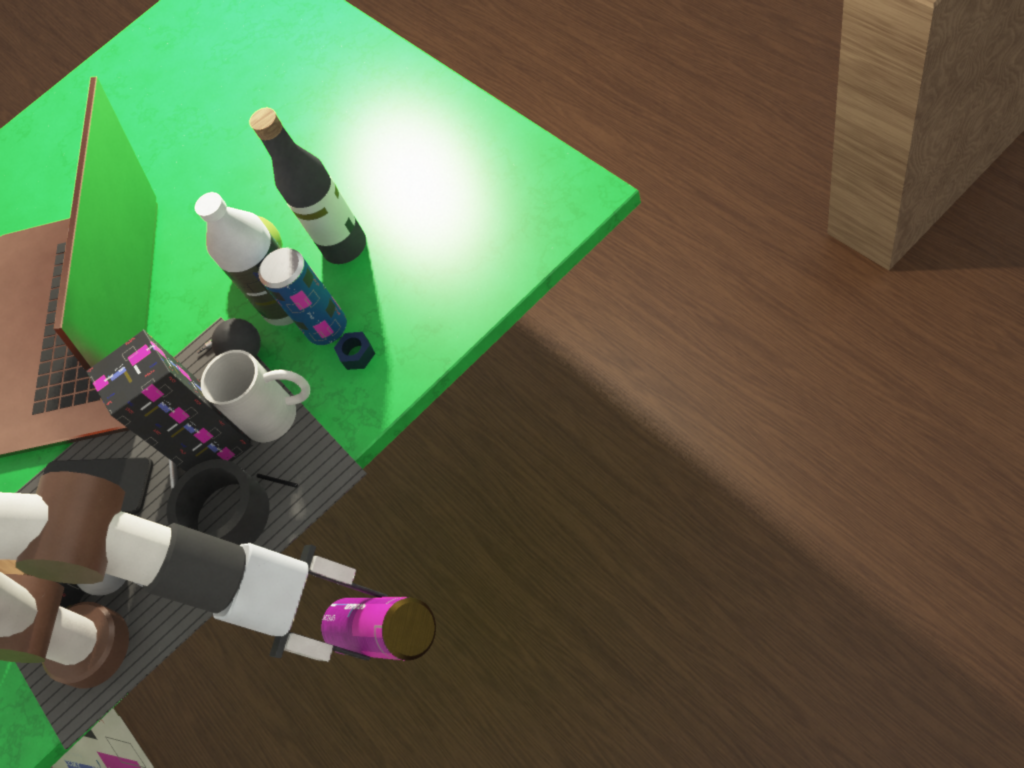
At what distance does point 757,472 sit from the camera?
6.095ft

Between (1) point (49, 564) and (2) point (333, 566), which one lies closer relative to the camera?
(1) point (49, 564)

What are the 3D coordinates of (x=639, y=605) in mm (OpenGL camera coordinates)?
(229, -399, -1794)

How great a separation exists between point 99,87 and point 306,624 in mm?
1112

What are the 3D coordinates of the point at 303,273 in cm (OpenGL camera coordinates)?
(-22.7, 12.0, -108.5)

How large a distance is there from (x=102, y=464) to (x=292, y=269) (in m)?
0.340

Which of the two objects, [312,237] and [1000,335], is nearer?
[312,237]

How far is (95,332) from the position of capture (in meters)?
1.088

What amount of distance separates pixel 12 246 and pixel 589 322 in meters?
1.116

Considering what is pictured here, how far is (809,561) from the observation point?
1760 mm

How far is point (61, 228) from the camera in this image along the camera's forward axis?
1369mm

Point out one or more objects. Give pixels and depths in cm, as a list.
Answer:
- bottle (310,191): 112.6 cm

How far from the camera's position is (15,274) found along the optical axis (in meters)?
1.348

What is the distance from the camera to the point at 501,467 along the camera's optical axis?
1.985 meters

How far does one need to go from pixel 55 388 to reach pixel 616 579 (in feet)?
3.354

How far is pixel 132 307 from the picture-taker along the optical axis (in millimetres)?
1217

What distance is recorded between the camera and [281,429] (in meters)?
1.134

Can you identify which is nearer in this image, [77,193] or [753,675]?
[77,193]
